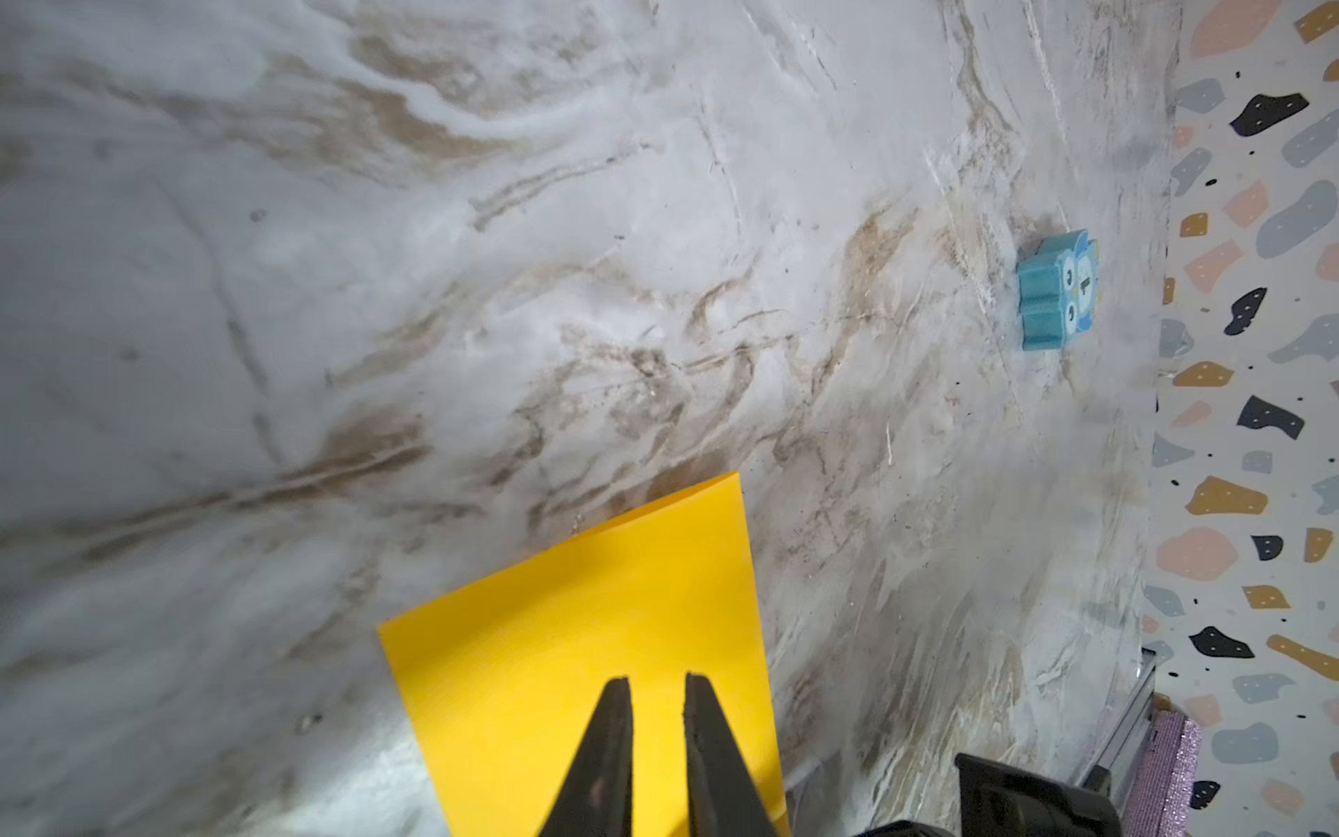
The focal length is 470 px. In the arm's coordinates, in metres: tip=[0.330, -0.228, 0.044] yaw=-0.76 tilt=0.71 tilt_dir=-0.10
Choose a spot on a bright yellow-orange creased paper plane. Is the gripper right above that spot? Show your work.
Bright yellow-orange creased paper plane: at (639, 600)
Where the gripper would land: (582, 646)
Gap right in the picture ≈ 0.016 m
Gap up in the picture ≈ 0.007 m
Picture right, in the arm's axes = (cos(yaw), sin(yaw)) = (cos(-0.76), sin(-0.76)) = (0.725, -0.689)
Picture up, in the arm's axes = (-sin(yaw), cos(yaw)) = (0.689, 0.725)
Move = gap right · picture right + gap up · picture up = 0.016 · (0.725, -0.689) + 0.007 · (0.689, 0.725) = (0.016, -0.006) m
Target = tip + move = (0.330, -0.228) + (0.016, -0.006) = (0.346, -0.234) m
Distance to move = √(0.016² + (-0.006)²) = 0.017 m
Lined up (within 0.02 m)? 0.017 < 0.02, so yes
